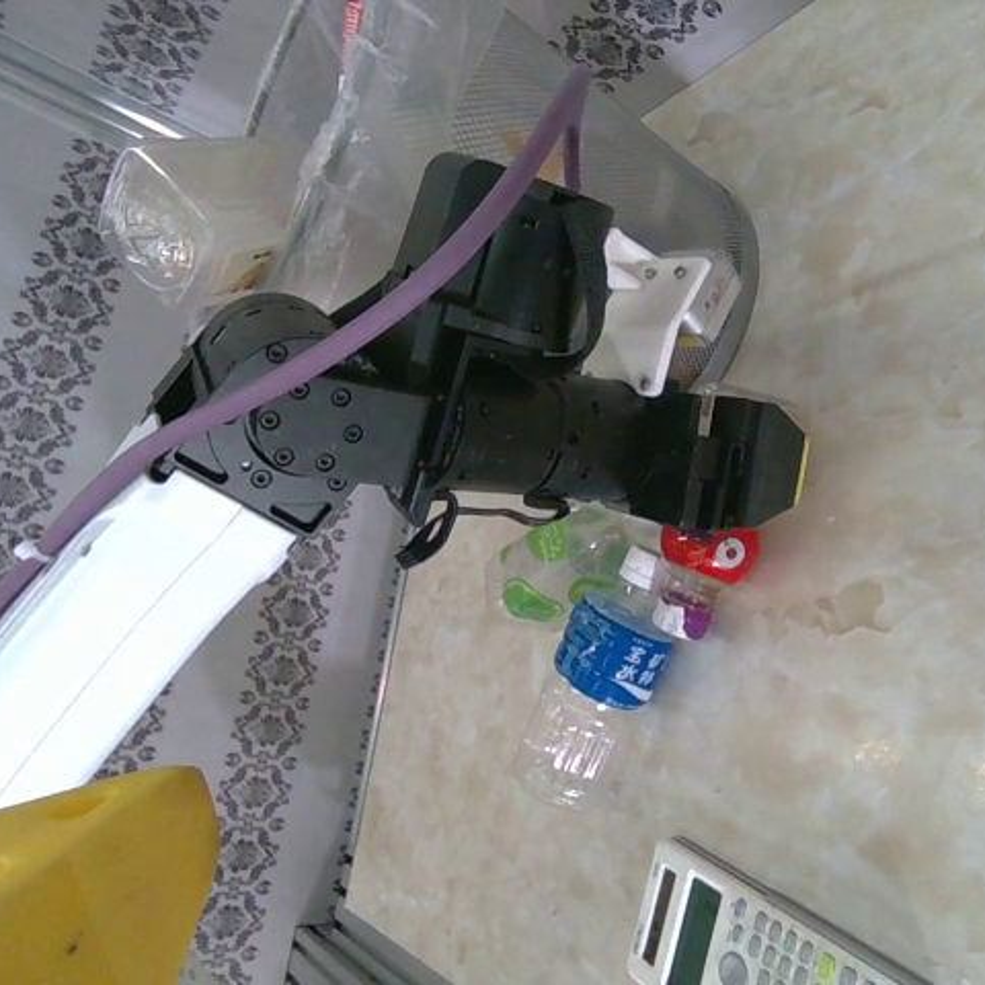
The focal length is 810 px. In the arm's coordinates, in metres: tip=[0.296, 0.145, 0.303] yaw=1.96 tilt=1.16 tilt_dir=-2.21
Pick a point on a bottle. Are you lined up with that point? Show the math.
Bottle: at (612, 655)
Spot straight below the gripper: right of the image
Offset right in the image ≈ -0.270 m
Offset up in the image ≈ 0.114 m
Image right, in the arm's axes = (cos(yaw), sin(yaw)) = (cos(1.96), sin(1.96)) = (-0.379, 0.925)
Image up, in the arm's axes = (-sin(yaw), cos(yaw)) = (-0.925, -0.379)
Move = offset right × image right + offset up × image up = -0.270 × (-0.379, 0.925) + 0.114 × (-0.925, -0.379) = (-0.003, -0.293) m
Goal = tip + move = (0.296, 0.145) + (-0.003, -0.293) = (0.293, -0.148) m
Length of the move = √((-0.003)² + (-0.293)²) = 0.293 m
Lined up (within 0.02 m)? 0.293 ≥ 0.02, so no
